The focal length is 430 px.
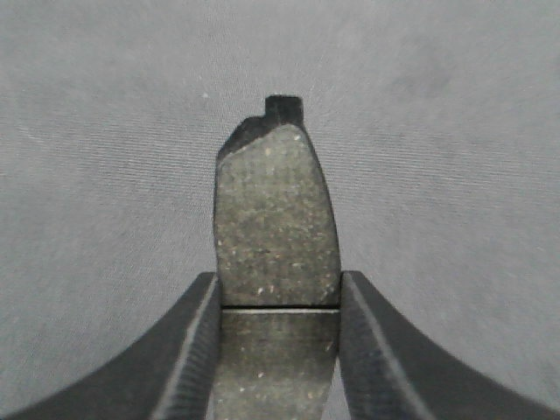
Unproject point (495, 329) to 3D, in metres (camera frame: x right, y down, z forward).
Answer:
(0.131, 0.081, 0.265)

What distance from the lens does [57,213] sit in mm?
317

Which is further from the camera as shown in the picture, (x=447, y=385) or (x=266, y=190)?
(x=266, y=190)

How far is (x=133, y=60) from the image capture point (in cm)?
36.6

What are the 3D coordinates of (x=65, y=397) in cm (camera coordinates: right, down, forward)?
(-3.1, 3.0, 6.4)

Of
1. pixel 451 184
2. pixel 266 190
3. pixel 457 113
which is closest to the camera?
pixel 266 190

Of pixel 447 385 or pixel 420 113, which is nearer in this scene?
pixel 447 385

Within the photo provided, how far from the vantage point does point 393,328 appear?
8.9 cm

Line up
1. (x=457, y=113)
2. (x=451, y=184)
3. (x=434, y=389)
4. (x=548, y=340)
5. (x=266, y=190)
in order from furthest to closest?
(x=457, y=113), (x=451, y=184), (x=548, y=340), (x=266, y=190), (x=434, y=389)

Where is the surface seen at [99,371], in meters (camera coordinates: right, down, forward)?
(-0.030, 0.029, 0.072)

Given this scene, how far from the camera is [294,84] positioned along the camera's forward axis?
36.4 cm

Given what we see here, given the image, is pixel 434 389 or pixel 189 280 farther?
pixel 189 280

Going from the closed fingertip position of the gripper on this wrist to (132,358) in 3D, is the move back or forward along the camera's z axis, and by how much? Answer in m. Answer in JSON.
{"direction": "back", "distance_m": 0.044}

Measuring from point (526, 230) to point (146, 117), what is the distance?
0.301 m

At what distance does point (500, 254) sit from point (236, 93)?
0.232 m

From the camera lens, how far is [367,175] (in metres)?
0.332

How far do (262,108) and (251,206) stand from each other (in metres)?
0.234

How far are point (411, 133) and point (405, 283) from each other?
0.124 meters

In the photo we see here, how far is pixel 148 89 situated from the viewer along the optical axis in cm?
35.3

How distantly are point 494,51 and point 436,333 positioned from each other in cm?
26.5

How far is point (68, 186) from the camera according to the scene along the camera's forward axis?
32.4 centimetres

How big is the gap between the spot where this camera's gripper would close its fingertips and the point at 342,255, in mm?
162

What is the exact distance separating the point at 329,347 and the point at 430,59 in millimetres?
336

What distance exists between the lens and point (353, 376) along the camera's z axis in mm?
102

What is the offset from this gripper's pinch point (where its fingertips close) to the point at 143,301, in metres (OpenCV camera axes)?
(-0.090, 0.040, 0.166)

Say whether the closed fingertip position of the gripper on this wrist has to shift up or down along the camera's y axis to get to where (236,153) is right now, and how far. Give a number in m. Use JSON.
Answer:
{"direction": "up", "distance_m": 0.041}

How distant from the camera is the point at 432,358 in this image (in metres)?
0.077
